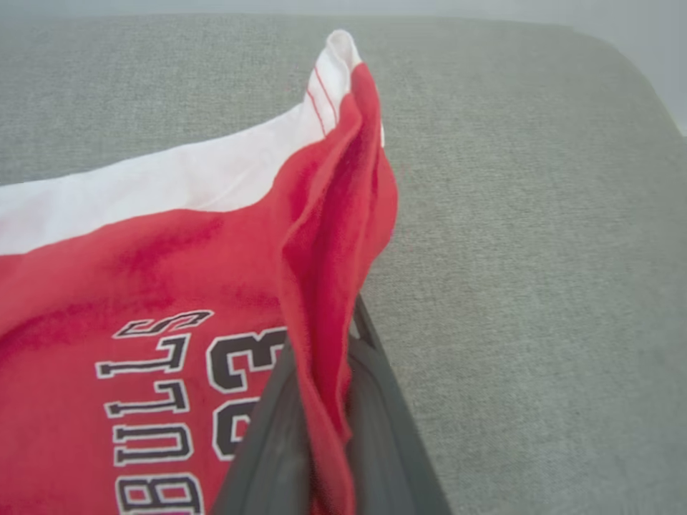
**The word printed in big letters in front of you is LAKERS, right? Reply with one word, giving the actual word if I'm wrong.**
Bulls

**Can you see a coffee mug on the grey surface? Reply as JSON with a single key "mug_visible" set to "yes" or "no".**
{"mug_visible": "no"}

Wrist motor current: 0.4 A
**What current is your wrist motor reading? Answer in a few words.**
0.4 A

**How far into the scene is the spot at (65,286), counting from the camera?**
13.1 centimetres.

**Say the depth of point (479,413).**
13.2 centimetres.

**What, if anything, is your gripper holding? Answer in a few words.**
A fold of red fabric

